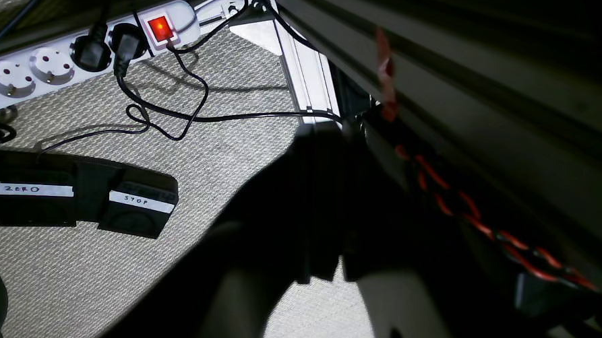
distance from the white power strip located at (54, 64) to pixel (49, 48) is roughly 1.8 centimetres
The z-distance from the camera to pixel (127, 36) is 38.2 centimetres.
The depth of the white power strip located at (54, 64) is 40.5 centimetres.
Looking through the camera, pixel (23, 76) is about 41.2 centimetres away.
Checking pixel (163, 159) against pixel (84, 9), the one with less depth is pixel (84, 9).
